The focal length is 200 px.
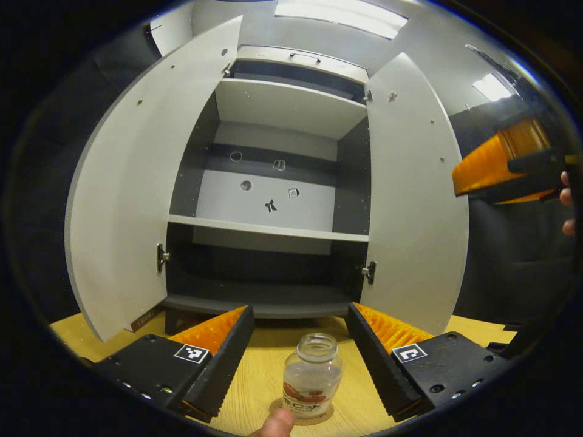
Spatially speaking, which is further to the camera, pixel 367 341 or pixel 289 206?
pixel 289 206

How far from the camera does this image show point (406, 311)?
281 millimetres

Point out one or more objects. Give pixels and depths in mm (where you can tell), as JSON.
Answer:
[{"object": "round cork coaster", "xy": [325, 417]}, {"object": "cabinet shelves", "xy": [269, 229], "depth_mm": 378}]

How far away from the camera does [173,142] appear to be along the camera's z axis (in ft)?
0.929

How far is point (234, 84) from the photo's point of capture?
1.365ft

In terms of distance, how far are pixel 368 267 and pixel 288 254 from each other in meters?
0.291

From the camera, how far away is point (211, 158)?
61.6 cm

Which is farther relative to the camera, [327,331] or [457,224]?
[327,331]

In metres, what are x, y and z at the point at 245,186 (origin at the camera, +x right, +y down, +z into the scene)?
(-0.156, -0.124, 0.645)

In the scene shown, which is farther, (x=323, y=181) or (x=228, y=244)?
(x=323, y=181)

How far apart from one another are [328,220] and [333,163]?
24.7 centimetres

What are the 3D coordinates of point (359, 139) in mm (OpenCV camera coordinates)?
(214, -291, 557)

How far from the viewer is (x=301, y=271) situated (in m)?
0.656

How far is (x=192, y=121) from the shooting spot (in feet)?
1.106

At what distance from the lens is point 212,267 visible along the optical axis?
0.589 meters

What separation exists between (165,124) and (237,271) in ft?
1.733

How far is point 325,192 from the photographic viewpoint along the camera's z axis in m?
0.710

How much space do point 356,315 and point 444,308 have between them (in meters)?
0.221
